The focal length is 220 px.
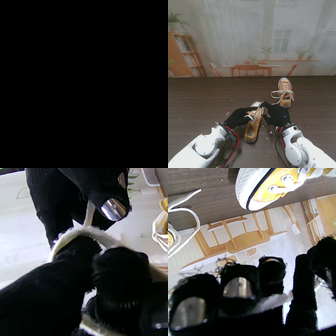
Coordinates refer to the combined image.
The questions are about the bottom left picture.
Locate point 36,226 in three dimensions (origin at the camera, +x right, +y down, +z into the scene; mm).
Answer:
(-142, -82, 731)

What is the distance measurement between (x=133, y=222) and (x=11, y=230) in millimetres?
382

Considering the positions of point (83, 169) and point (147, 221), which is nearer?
point (83, 169)

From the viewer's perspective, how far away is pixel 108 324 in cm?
7.1

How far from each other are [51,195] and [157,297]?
0.527 feet

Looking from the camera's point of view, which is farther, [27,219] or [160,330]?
[27,219]

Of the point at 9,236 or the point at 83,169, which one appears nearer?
the point at 83,169

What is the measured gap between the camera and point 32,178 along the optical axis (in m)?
0.201

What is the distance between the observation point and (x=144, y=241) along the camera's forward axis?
591mm

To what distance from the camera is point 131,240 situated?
23.78 inches

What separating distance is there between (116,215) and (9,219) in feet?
2.185

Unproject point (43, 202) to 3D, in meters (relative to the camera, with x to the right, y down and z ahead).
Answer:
(-0.035, -0.045, 0.209)

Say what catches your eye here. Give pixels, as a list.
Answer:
- white lace (87, 230)

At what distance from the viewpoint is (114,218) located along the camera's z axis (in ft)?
0.579

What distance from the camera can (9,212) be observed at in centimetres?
80.4

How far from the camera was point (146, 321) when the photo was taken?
0.198ft

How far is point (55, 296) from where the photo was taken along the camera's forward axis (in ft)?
0.229
